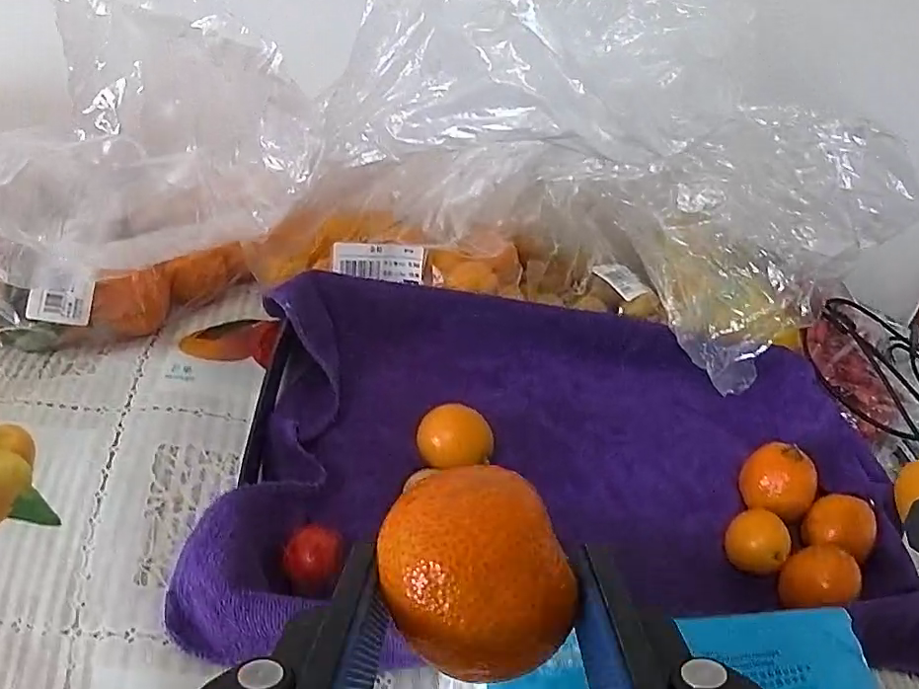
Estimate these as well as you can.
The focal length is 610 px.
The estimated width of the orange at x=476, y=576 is 1.3 inches.
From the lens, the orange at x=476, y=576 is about 4.0 inches away.
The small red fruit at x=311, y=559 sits 8.3 inches from the camera.
